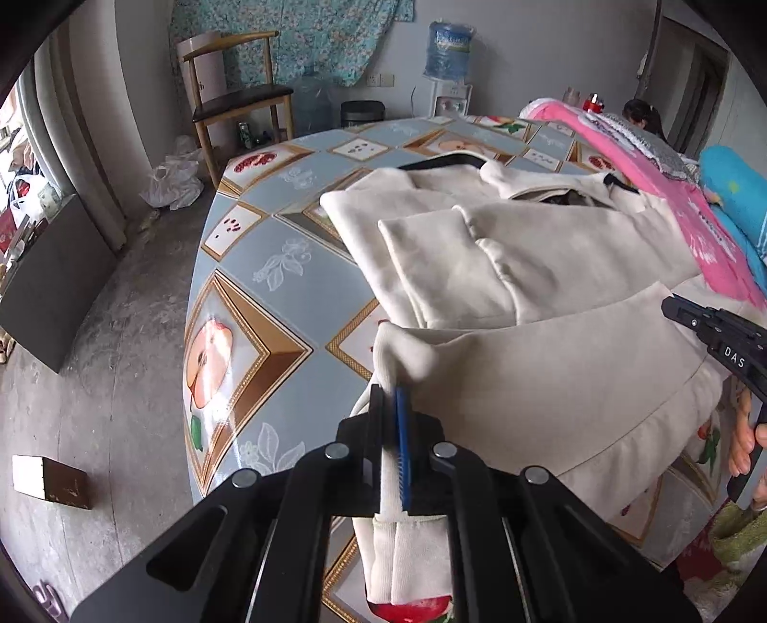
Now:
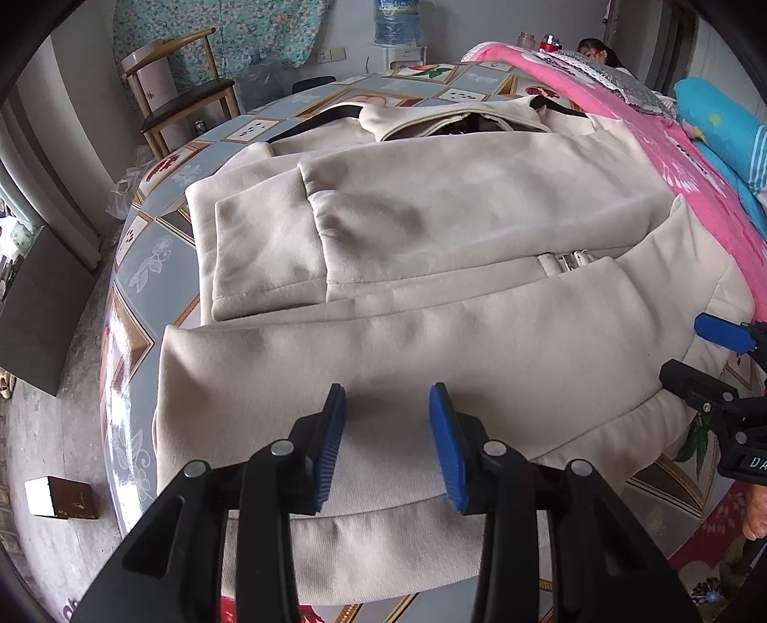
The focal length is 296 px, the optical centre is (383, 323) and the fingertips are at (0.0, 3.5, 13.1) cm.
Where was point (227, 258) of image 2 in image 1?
[416, 279]
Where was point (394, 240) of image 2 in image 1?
[545, 292]
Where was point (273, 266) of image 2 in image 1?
[469, 297]
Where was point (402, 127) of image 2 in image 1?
[526, 192]
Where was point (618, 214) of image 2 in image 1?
[666, 286]
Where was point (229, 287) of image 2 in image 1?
[442, 310]
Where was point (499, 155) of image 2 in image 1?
[587, 227]
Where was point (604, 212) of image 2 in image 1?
[657, 283]
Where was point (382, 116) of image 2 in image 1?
[504, 175]
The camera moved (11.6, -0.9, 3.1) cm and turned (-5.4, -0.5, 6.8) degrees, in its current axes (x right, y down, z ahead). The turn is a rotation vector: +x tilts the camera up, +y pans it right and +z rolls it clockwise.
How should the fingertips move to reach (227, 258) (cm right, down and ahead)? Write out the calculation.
In image 1: (416, 279)
Lens distortion: too large to triangulate
Estimated depth: about 16.1 cm
Right of the camera: about -9.6 cm
Down from the camera: about -4.1 cm
From the fingertips = (right, down, depth) - fingertips = (-9.6, -4.1, 16.1) - (0.0, 3.5, 13.1) = (-9.6, -7.6, 3.0) cm
Between the fingers? no
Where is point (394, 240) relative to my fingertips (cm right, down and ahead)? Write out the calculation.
In image 1: (545, 292)
Lens distortion: too large to triangulate
Estimated depth: about 16.7 cm
Right of the camera = (x - centre x) * depth / focal length = (394 - 383) * 16.7 / 296 = 0.6 cm
Down from the camera = (y - centre y) * depth / focal length = (240 - 323) * 16.7 / 296 = -4.7 cm
From the fingertips = (right, down, depth) - fingertips = (0.6, -4.7, 16.7) - (0.0, 3.5, 13.1) = (0.6, -8.2, 3.6) cm
Between the fingers? no
